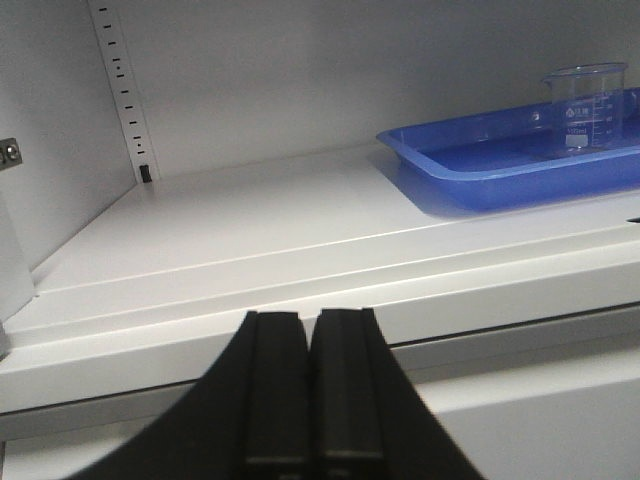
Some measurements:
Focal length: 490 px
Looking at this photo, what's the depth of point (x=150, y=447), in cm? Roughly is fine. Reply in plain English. In this image, the depth of point (x=150, y=447) is roughly 7 cm.
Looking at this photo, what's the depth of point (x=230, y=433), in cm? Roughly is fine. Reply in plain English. In this image, the depth of point (x=230, y=433) is roughly 7 cm.
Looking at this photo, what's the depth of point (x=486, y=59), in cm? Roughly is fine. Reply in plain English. In this image, the depth of point (x=486, y=59) is roughly 66 cm.
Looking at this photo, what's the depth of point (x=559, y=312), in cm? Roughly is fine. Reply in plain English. In this image, the depth of point (x=559, y=312) is roughly 26 cm.
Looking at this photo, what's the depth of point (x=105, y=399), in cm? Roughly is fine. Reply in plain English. In this image, the depth of point (x=105, y=399) is roughly 26 cm.
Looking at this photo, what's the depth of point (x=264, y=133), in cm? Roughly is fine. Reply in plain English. In this image, the depth of point (x=264, y=133) is roughly 66 cm.
